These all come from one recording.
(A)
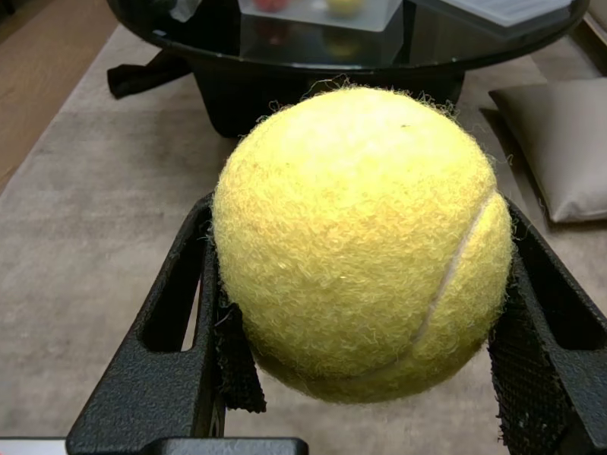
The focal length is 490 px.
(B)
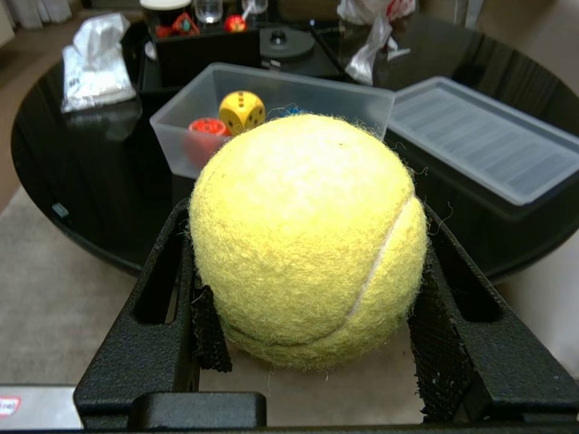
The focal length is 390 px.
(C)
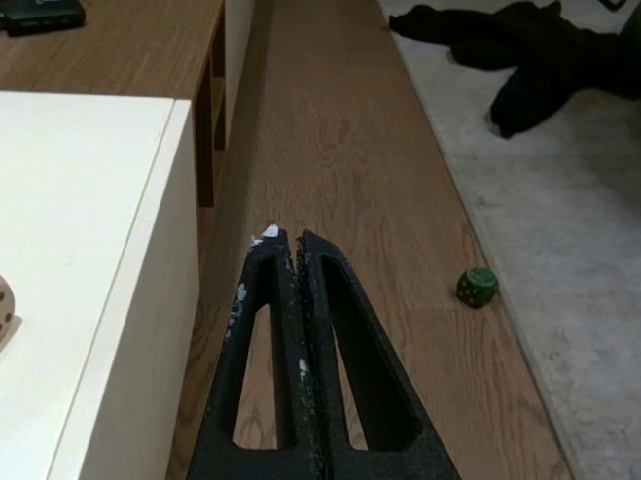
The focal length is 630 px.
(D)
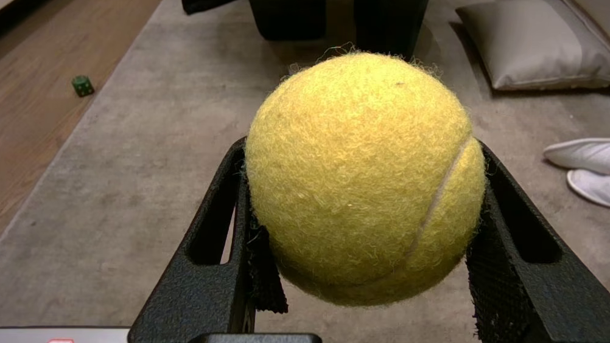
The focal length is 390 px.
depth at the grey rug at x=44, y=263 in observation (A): 3.2 feet.
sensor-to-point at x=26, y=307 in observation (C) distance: 1.4 feet.
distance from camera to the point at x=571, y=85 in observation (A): 3.9 feet.
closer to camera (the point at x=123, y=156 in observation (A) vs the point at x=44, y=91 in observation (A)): The point at x=123, y=156 in observation (A).
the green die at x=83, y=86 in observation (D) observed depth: 4.0 feet.
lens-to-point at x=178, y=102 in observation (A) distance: 4.6 feet.
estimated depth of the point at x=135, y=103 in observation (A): 4.6 feet.
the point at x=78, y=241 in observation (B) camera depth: 1.3 feet.
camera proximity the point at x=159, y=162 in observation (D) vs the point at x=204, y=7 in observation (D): The point at x=159, y=162 in observation (D).
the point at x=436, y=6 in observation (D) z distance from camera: 5.1 feet.
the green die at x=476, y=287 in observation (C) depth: 3.4 feet.
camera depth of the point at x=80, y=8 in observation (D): 5.4 feet.
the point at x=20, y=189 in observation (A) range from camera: 3.7 feet.
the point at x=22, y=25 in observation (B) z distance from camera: 6.4 feet.
